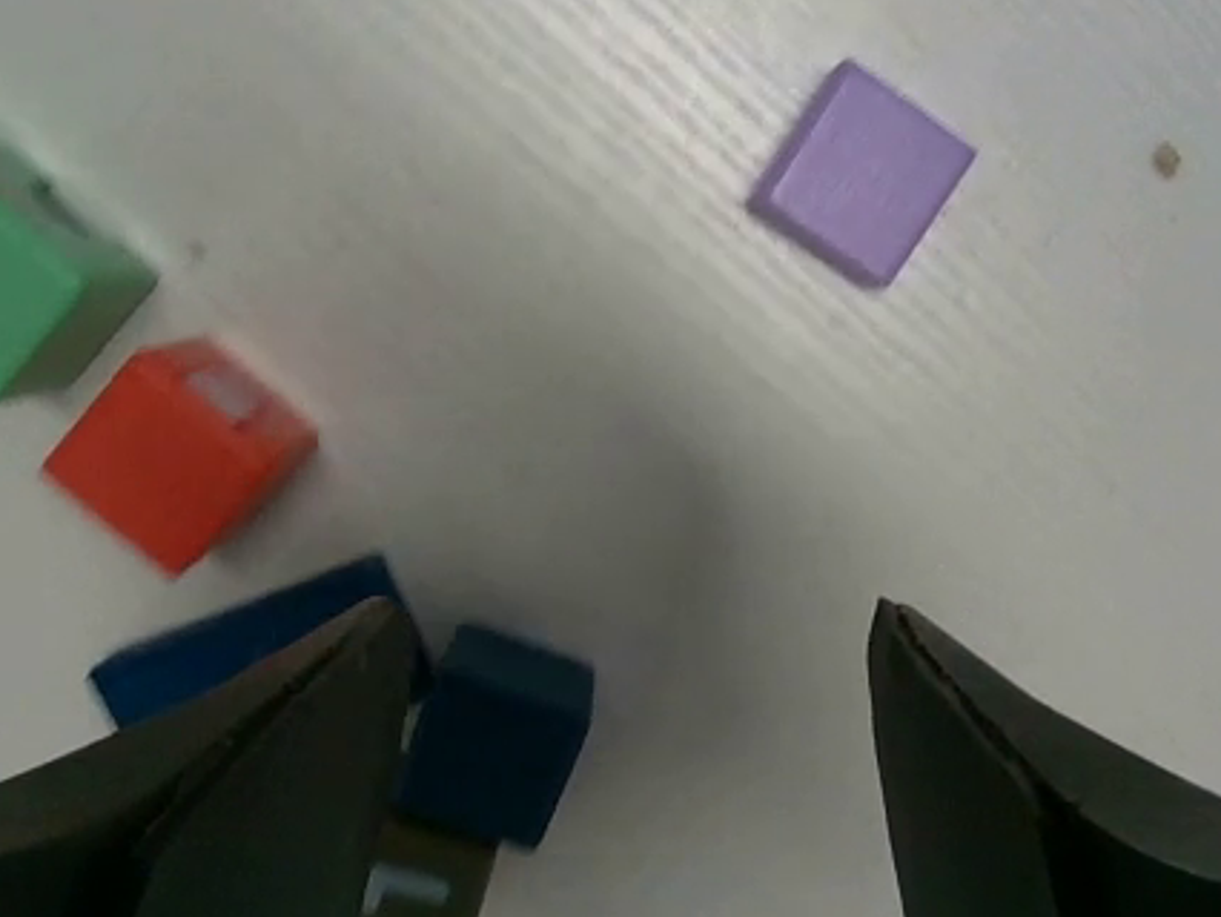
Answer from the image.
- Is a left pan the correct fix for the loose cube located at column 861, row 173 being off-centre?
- No.
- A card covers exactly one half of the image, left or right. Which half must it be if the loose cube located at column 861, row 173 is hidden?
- Right.
